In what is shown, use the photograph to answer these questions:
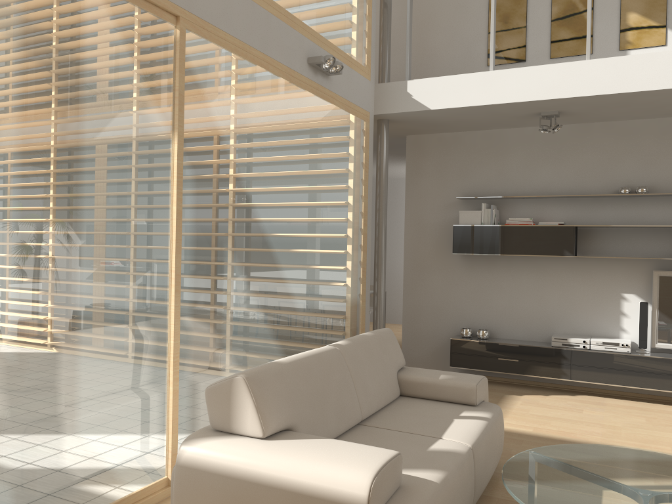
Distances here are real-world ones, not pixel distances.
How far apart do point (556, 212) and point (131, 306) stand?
14.9ft

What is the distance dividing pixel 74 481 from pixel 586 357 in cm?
462

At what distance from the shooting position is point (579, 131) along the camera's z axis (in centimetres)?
589

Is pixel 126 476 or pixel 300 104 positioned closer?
pixel 126 476

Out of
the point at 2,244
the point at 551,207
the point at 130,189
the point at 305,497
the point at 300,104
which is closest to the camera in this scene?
the point at 305,497

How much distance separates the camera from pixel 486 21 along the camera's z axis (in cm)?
630

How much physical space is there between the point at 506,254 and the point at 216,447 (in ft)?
13.8

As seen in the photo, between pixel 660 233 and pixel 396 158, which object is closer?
pixel 660 233

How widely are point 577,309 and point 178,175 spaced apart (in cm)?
438

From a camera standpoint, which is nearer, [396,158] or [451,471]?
[451,471]

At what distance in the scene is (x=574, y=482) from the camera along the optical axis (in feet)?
8.53

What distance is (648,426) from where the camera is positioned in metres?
4.70

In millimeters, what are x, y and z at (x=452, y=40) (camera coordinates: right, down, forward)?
(1294, -2351, 6465)

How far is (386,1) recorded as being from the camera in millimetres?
5845

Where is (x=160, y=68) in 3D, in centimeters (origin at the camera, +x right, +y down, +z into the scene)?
(-94, -98, 311)

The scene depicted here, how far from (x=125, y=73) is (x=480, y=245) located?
4.11 meters

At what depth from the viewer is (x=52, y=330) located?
2.56 m

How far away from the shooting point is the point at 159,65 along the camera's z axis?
311 cm

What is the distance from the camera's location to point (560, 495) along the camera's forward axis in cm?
246

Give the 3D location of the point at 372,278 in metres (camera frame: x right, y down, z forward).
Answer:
(0.69, 0.50, 10.99)

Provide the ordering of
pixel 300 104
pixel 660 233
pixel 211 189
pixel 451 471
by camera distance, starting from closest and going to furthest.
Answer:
pixel 451 471 → pixel 211 189 → pixel 300 104 → pixel 660 233

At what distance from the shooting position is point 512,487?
253cm

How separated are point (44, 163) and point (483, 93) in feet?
12.7
